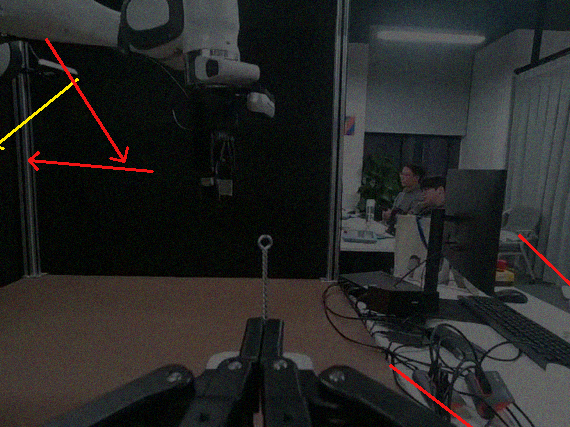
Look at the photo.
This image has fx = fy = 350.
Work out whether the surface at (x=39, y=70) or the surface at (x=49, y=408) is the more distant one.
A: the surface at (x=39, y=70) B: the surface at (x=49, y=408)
A
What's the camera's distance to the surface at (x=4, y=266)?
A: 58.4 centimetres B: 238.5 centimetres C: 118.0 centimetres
C
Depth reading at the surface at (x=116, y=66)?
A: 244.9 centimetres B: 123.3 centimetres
B
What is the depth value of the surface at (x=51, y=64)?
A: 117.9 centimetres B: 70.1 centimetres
A
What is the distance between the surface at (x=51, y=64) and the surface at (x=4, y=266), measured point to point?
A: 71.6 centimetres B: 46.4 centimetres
A
